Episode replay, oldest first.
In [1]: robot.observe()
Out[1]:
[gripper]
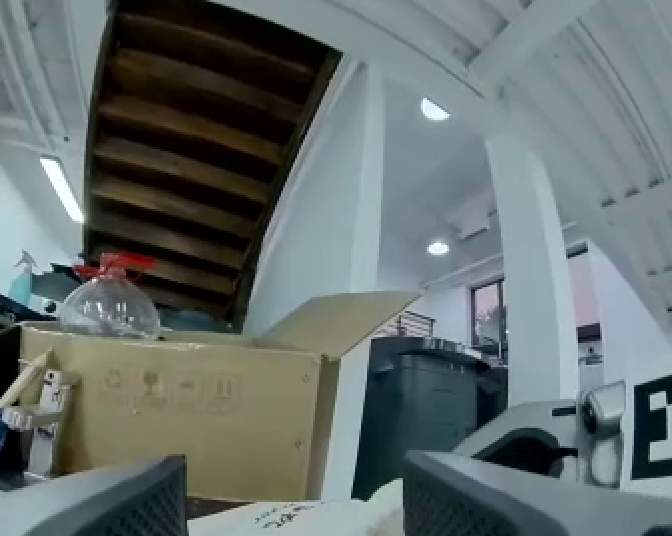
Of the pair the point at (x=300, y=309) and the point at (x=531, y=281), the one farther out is the point at (x=531, y=281).
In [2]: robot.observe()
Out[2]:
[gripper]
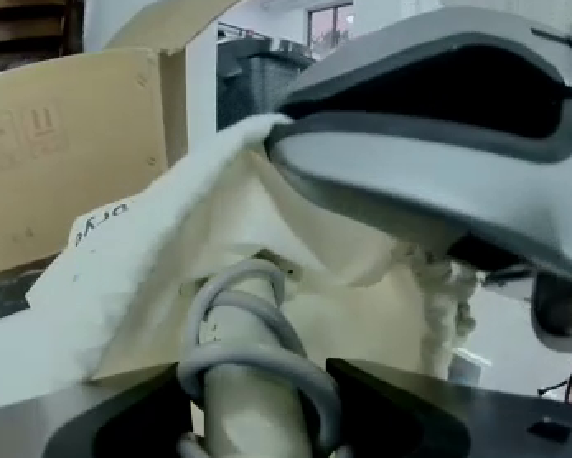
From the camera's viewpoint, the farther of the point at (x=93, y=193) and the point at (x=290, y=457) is the point at (x=93, y=193).
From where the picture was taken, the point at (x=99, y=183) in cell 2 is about 1 ft away.
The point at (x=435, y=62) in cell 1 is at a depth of 5 ft.
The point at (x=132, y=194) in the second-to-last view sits 6 ft from the camera.
